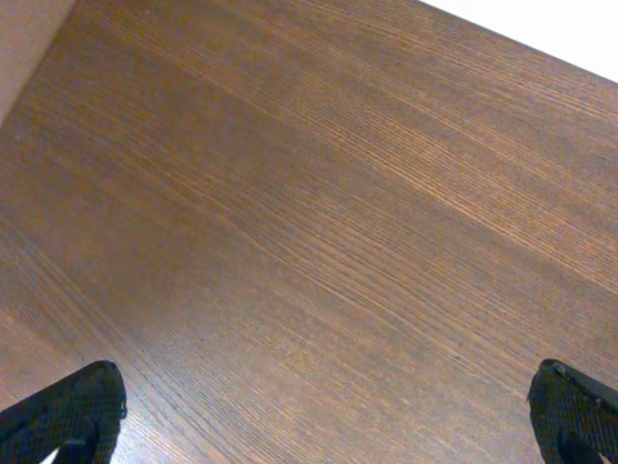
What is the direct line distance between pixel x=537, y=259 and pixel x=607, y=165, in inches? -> ~3.6 in
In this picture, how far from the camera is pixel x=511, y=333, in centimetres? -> About 30.7 cm.
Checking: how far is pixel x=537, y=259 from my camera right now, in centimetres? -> 31.0 cm or so.
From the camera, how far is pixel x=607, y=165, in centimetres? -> Depth: 30.8 cm.
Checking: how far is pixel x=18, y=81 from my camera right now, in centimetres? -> That's 42.9 cm.
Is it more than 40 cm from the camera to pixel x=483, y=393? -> no
